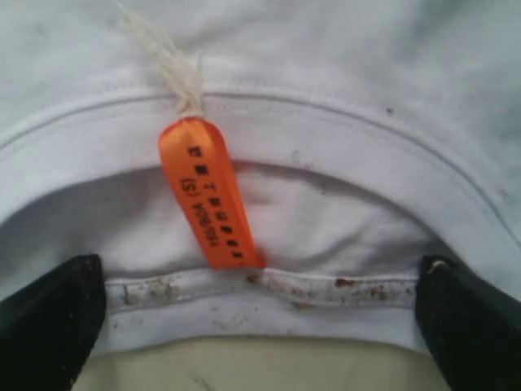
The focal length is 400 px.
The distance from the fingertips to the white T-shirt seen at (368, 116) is 5.7cm.
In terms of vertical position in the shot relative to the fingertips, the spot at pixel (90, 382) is further down.
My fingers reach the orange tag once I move 1.6cm to the left, 4.1cm up and 1.2cm back.
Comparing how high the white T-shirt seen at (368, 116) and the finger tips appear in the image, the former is higher.
